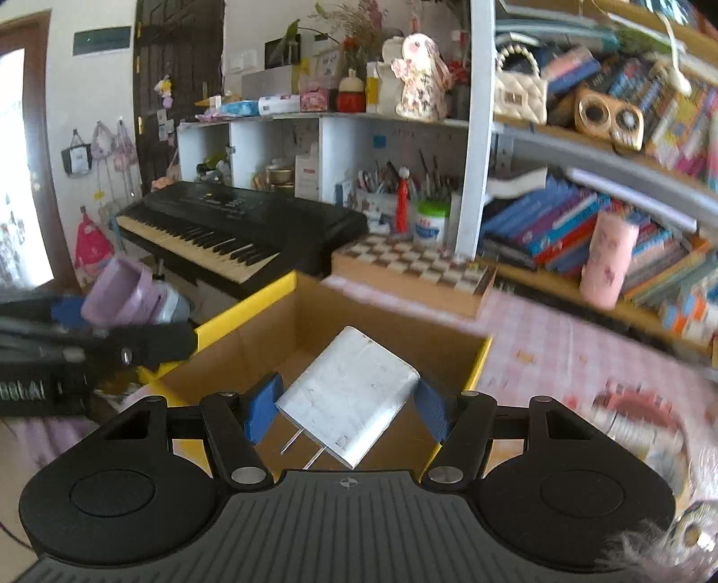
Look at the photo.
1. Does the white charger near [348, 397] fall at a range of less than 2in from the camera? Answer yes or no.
no
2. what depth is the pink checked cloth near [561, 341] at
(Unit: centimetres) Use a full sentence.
The pink checked cloth near [561, 341] appears at a camera distance of 46.7cm.
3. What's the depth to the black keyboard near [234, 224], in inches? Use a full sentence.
Seen from the camera, the black keyboard near [234, 224] lies at a depth of 31.1in.
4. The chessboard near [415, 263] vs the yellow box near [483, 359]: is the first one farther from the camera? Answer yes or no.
yes
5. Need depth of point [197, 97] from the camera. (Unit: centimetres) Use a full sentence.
The estimated depth of point [197, 97] from the camera is 132.7cm.
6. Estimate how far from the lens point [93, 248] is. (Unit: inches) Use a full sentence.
In this image, the depth of point [93, 248] is roughly 70.6in.
